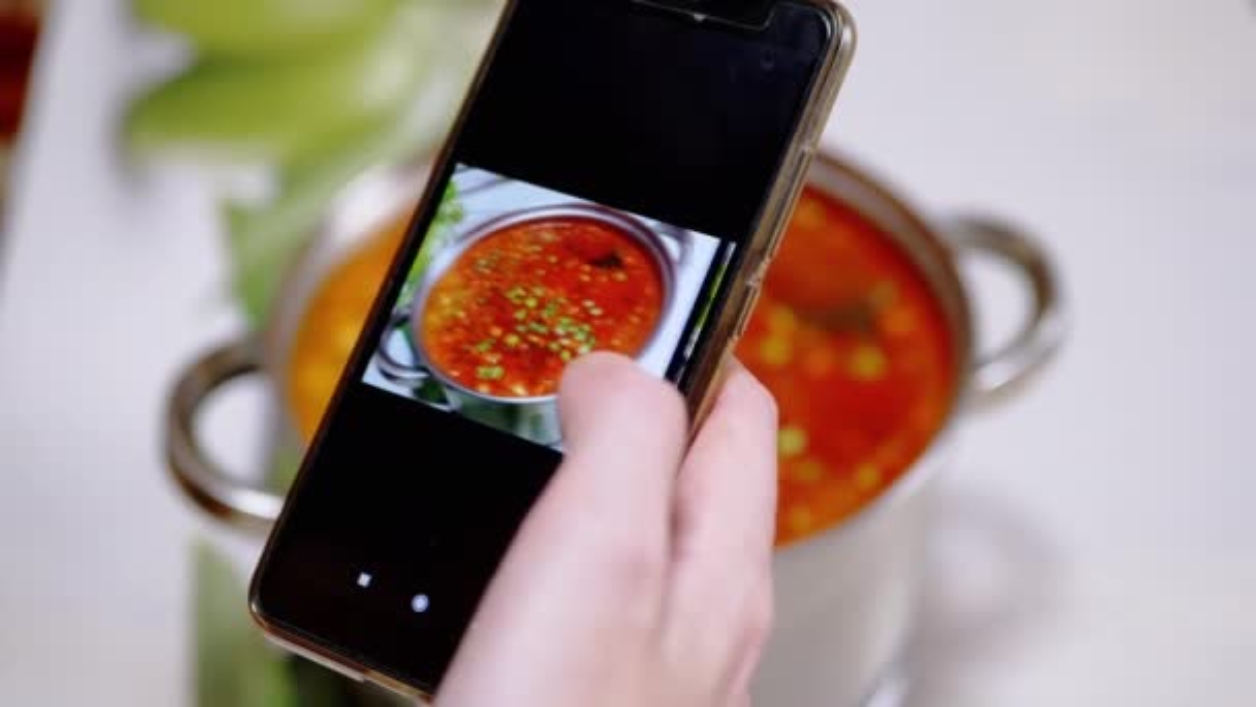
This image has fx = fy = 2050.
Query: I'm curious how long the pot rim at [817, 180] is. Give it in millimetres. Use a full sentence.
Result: Physically, the pot rim at [817, 180] is about 215 millimetres in length.
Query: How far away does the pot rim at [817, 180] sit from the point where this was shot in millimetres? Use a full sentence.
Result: The camera is separated from the pot rim at [817, 180] by 677 millimetres.
